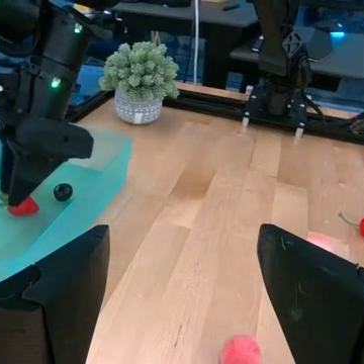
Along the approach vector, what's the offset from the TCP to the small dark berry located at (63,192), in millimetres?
303 millimetres.
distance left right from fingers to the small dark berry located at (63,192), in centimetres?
13.2 centimetres to the left.
